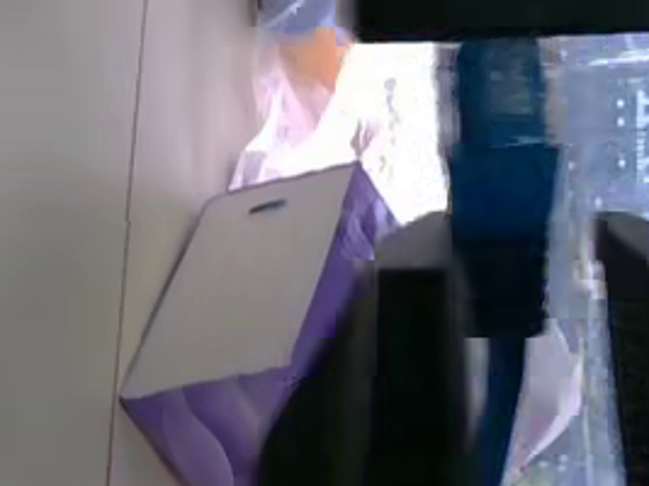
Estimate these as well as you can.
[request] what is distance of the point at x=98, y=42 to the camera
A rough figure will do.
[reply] 0.30 meters
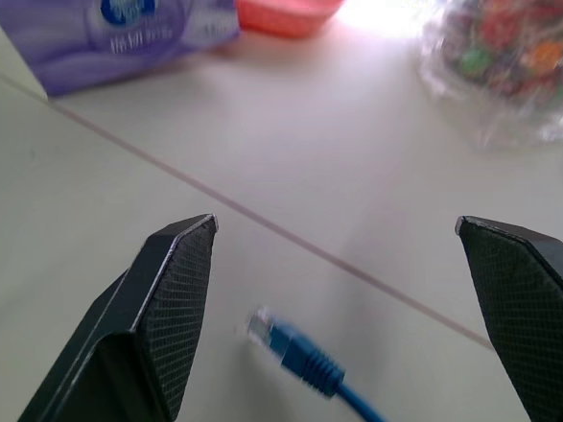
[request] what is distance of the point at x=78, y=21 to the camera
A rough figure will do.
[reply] 0.19 meters
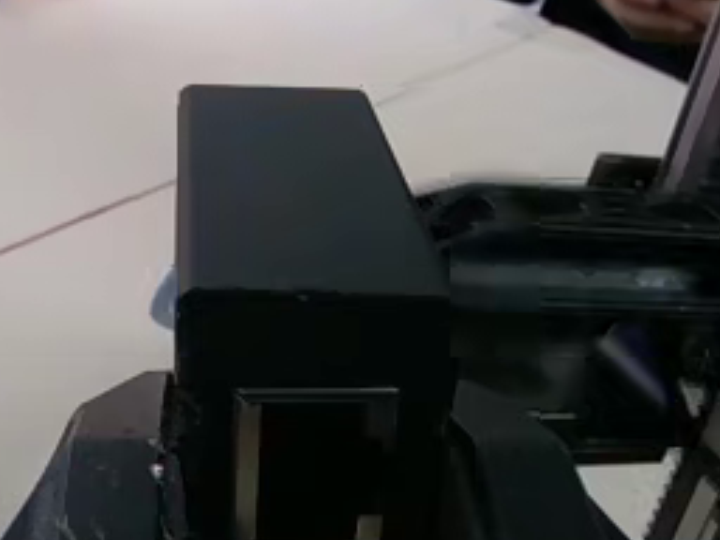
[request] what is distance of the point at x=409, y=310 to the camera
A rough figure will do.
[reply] 0.08 meters
